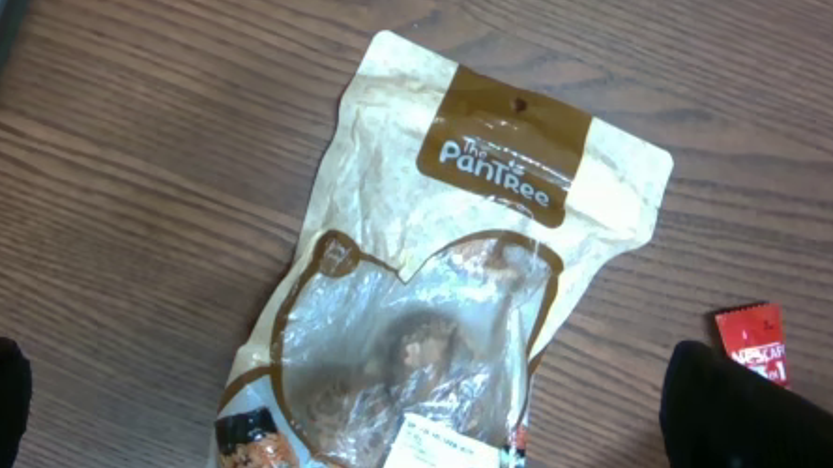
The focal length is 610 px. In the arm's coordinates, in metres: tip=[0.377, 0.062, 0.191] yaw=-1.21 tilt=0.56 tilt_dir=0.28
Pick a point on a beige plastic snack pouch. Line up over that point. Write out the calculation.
Beige plastic snack pouch: at (483, 191)
Going straight down, the gripper lands at: (313, 273)
Offset right in the image: about 0.073 m
Offset up in the image: about 0.039 m
Image right, in the arm's axes = (cos(yaw), sin(yaw)) = (cos(-1.21), sin(-1.21)) = (0.353, -0.936)
Image up, in the arm's axes = (-sin(yaw), cos(yaw)) = (0.936, 0.353)
Move = offset right * image right + offset up * image up = 0.073 * (0.353, -0.936) + 0.039 * (0.936, 0.353) = (0.062, -0.055) m
Target = tip + move = (0.377, 0.062) + (0.062, -0.055) = (0.439, 0.007) m
Length of the move = sqrt(0.062^2 + (-0.055)^2) = 0.083 m
Lined up already (within 0.02 m)? 0.083 >= 0.02, so no
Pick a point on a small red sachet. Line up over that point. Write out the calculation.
Small red sachet: at (751, 326)
Going straight down, the gripper lands at: (313, 273)
Offset right in the image: about 0.215 m
Offset up in the image: about -0.025 m
Image right, in the arm's axes = (cos(yaw), sin(yaw)) = (cos(-1.21), sin(-1.21)) = (0.353, -0.936)
Image up, in the arm's axes = (-sin(yaw), cos(yaw)) = (0.936, 0.353)
Move = offset right * image right + offset up * image up = 0.215 * (0.353, -0.936) + (-0.025) * (0.936, 0.353) = (0.052, -0.210) m
Target = tip + move = (0.377, 0.062) + (0.052, -0.210) = (0.429, -0.148) m
Length of the move = sqrt(0.052^2 + (-0.210)^2) = 0.216 m
Lined up already (within 0.02 m)? 0.216 >= 0.02, so no
